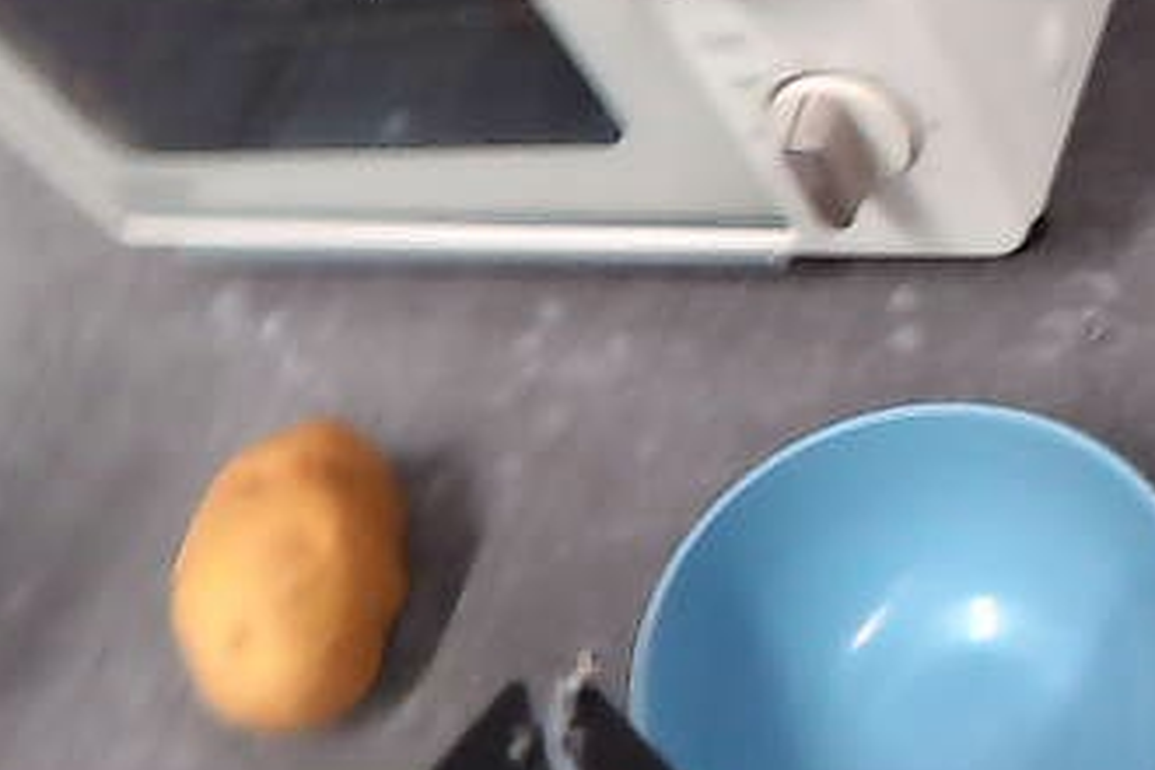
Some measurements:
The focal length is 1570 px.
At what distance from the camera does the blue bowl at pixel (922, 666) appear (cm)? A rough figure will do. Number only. 38
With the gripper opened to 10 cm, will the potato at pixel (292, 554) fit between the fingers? Yes.
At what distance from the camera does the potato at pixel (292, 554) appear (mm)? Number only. 433
